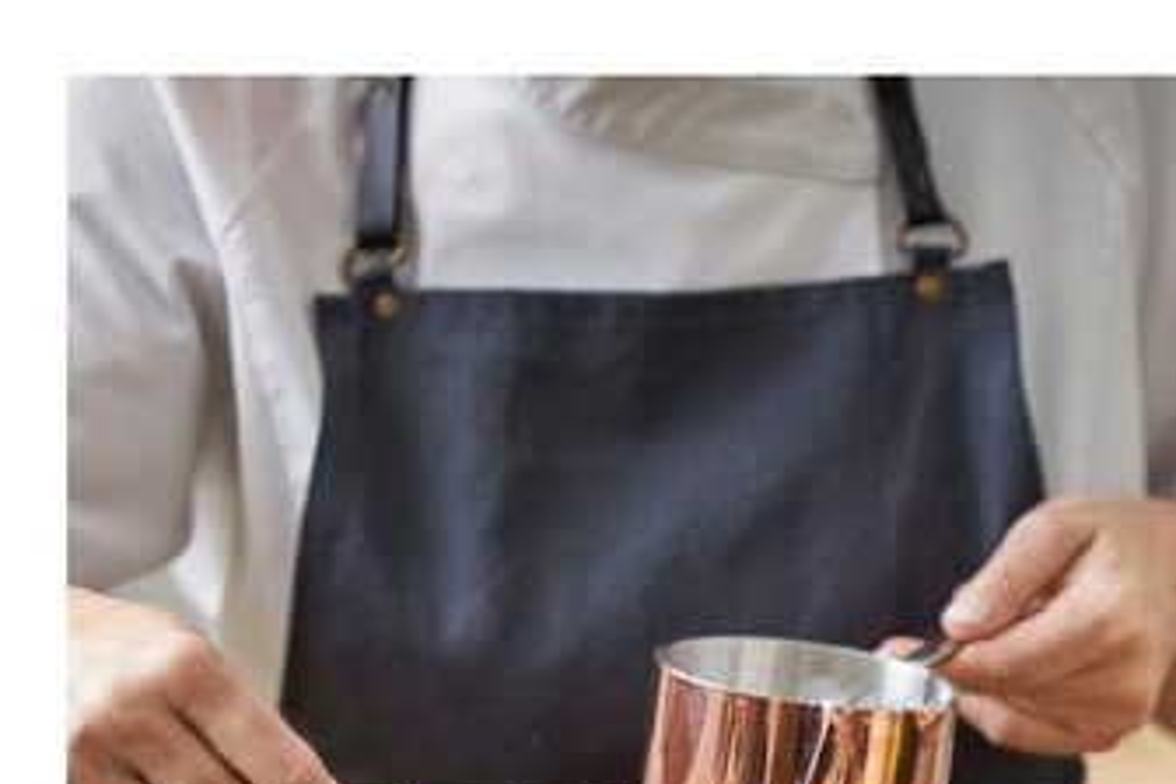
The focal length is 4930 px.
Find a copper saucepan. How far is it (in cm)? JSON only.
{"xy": [799, 750], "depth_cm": 154.0}
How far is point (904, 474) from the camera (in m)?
1.744
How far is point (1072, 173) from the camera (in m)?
1.777
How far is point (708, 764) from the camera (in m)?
1.552
